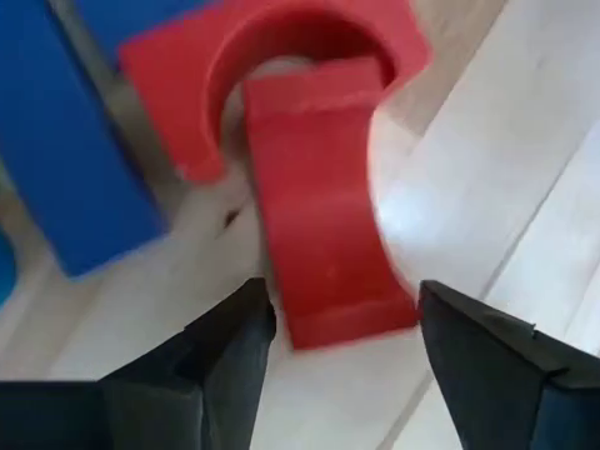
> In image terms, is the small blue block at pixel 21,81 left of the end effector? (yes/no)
Yes.
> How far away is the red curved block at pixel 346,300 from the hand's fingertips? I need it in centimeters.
0.5 centimeters.
